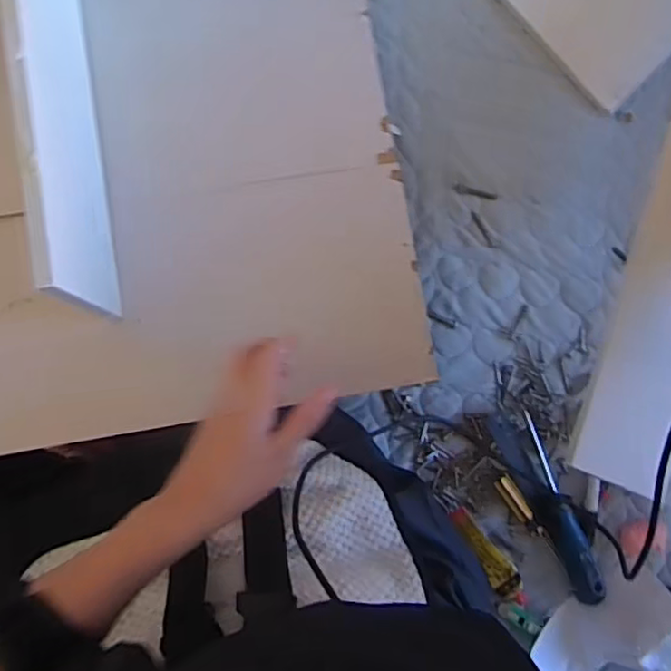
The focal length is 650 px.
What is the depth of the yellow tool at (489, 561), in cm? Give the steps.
Edge pixels: (462, 507), (518, 604)
Real span across the line of sight ≈ 10.9 cm
Apparent span = √((518 − 462)² + (604 − 507)²) = 112 px
Distance = focal length × real span ÷ apparent span = 650 × 10.9 ÷ 112 = 63.3 cm
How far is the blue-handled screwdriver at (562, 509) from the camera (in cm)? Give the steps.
Edge pixels: (523, 410), (603, 599)
Real span across the line of sight ≈ 19.9 cm
Apparent span = √((603 − 523)² + (599 − 410)²) = 205 px
Distance = focal length × real span ÷ apparent span = 650 × 19.9 ÷ 205 = 63.1 cm
